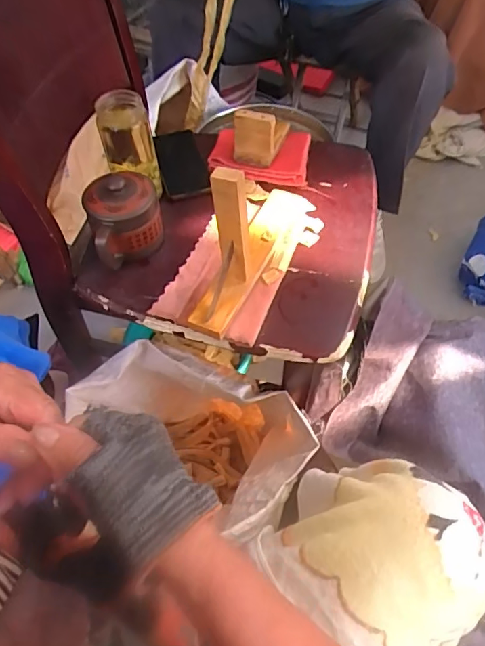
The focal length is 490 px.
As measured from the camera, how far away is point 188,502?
284mm

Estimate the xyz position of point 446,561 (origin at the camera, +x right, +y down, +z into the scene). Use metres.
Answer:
(0.166, 0.194, 0.399)

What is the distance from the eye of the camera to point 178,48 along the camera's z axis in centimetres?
99.9

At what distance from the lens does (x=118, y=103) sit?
2.021ft

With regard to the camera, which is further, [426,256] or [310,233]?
[426,256]

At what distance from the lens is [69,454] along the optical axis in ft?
0.905

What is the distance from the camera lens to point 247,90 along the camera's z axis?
4.436 feet

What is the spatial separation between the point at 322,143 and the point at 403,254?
1.624 ft

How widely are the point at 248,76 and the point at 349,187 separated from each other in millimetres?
742

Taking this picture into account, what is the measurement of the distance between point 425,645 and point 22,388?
37.6 centimetres

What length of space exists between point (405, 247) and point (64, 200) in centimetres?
82.5

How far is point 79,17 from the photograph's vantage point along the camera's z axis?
0.594 m

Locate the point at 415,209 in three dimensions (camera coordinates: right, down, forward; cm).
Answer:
(45.4, -29.8, 128.7)

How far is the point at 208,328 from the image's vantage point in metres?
0.582

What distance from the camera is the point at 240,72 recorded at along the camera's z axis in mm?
1282

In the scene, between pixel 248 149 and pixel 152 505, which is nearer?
pixel 152 505

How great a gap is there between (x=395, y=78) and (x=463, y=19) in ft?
1.379

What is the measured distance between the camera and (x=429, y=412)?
28.67 inches

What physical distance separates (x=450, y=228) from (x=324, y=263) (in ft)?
2.485

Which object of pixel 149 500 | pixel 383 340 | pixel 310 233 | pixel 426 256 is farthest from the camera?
pixel 426 256

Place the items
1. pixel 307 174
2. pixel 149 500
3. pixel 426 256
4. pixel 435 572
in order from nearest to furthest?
pixel 149 500 → pixel 435 572 → pixel 307 174 → pixel 426 256

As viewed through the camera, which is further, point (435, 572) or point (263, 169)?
point (263, 169)

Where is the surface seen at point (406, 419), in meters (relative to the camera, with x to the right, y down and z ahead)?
(0.251, 0.148, 0.750)
